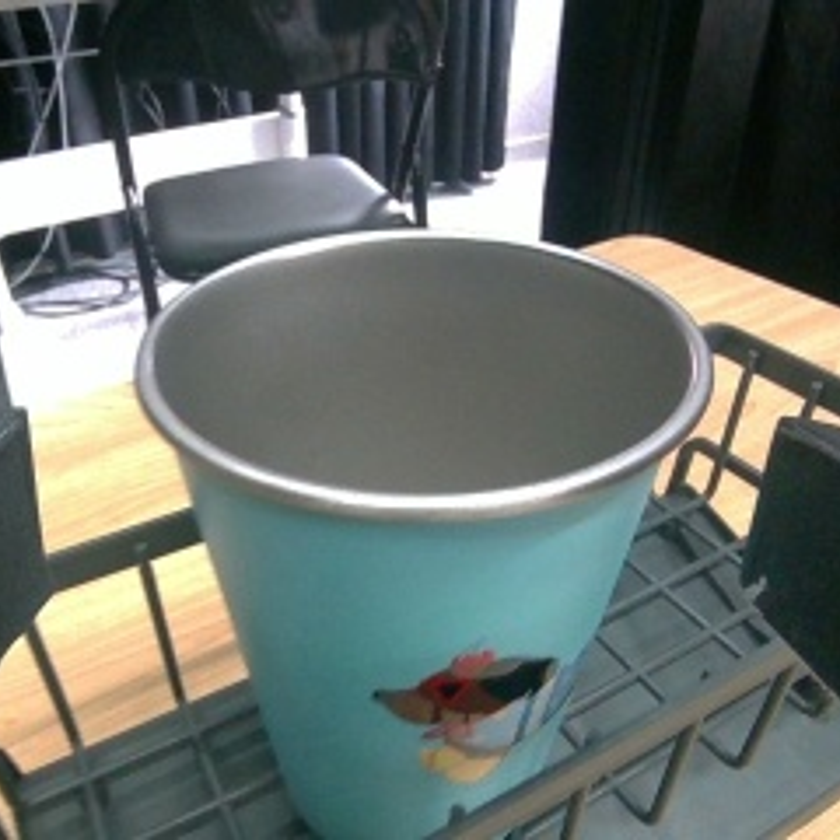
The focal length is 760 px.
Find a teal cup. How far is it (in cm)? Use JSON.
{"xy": [421, 393], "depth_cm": 16.1}
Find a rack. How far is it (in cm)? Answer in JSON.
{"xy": [701, 708], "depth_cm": 12.9}
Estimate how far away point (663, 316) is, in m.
0.12
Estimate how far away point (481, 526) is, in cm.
8.8
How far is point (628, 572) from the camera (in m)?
0.24
